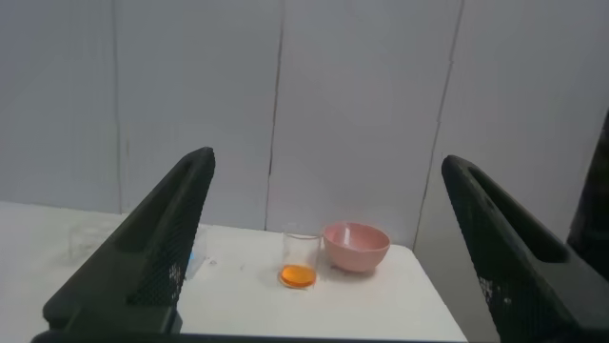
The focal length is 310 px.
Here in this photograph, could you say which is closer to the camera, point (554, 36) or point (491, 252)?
point (491, 252)

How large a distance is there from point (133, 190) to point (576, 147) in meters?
1.132

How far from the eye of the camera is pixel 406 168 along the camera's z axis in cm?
77.8

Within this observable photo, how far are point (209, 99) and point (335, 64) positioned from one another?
31.7 cm

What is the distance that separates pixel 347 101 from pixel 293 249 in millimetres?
376

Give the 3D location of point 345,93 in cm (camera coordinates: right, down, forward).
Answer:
(10.4, -19.4, 74.1)

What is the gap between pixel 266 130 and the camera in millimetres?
771

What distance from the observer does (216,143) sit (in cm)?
78.6

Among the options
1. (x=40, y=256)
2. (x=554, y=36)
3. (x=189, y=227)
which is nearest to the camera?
(x=189, y=227)

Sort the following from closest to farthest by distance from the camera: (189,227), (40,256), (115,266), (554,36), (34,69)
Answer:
(115,266) → (189,227) → (40,256) → (554,36) → (34,69)

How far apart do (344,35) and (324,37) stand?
4.8 cm

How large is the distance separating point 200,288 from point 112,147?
47.9 cm

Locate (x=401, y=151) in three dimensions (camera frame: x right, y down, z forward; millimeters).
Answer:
(246, -57, 770)

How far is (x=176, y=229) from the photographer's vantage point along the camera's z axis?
8.6 cm

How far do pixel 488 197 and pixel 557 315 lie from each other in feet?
0.127

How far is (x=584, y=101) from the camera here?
2.356ft

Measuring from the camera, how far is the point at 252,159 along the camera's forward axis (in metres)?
0.791

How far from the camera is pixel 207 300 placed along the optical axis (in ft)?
1.753

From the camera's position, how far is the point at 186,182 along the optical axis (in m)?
0.096

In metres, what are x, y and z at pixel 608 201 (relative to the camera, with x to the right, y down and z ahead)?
(0.770, 0.067, 0.769)

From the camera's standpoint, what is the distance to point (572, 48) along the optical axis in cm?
69.1

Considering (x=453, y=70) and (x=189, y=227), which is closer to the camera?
(x=189, y=227)
